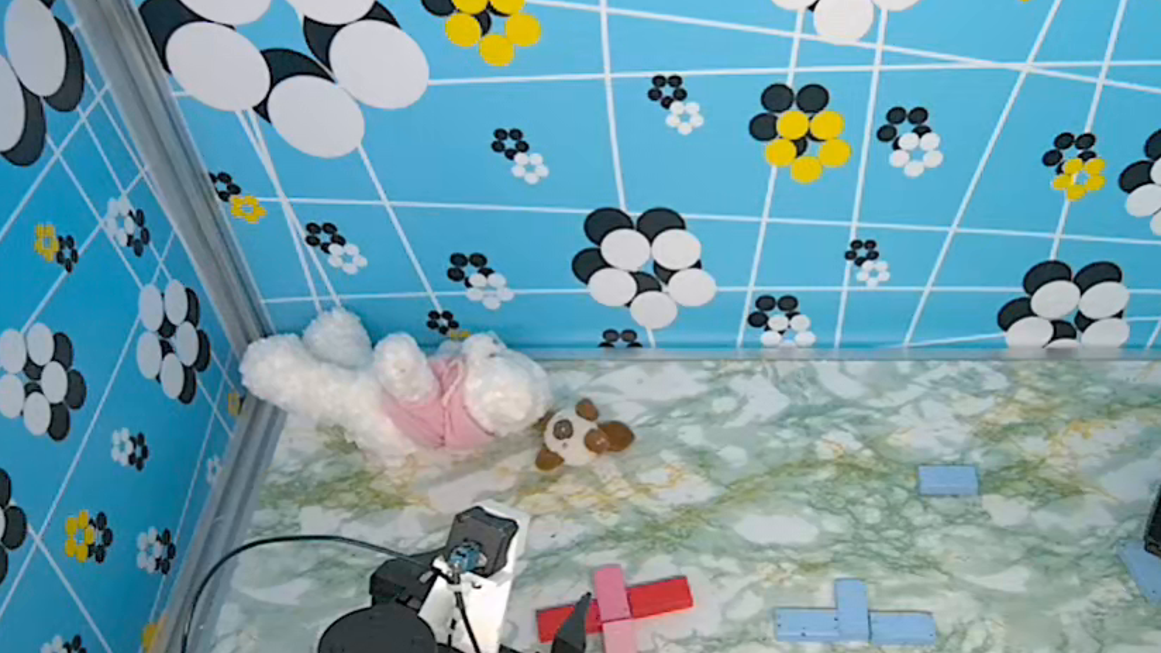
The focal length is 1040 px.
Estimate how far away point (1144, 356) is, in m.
1.27
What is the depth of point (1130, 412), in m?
1.18
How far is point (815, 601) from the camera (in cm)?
102.2
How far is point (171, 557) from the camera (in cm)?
108.7
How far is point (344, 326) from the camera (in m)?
1.17
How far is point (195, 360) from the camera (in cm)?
113.2
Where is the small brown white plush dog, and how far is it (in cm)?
(582, 432), 111.1 cm
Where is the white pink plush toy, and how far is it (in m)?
(343, 391), 1.065 m
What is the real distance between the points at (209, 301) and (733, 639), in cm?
69.5
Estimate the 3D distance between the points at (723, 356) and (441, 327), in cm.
34.1
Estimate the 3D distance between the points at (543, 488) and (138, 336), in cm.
42.3
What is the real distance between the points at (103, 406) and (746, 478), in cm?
62.6
